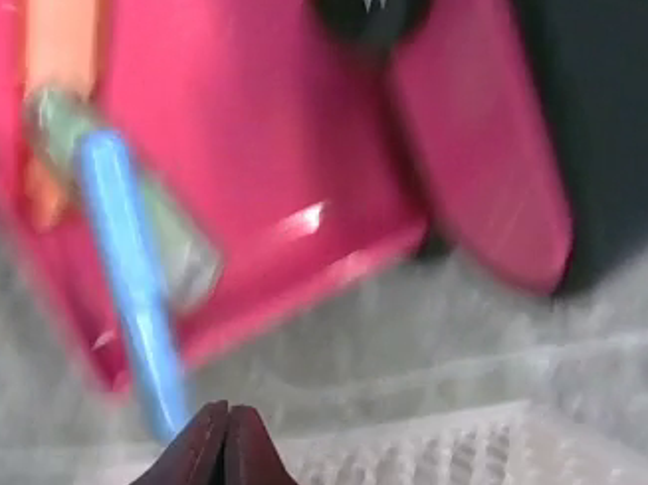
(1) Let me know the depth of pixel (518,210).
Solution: ~0.207 m
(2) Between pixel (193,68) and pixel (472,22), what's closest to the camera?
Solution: Pixel (472,22)
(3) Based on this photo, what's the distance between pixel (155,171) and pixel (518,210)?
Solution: ~0.115 m
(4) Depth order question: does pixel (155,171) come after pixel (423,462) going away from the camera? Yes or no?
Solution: No
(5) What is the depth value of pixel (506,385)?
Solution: ~0.438 m
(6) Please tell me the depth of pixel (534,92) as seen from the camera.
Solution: ~0.183 m
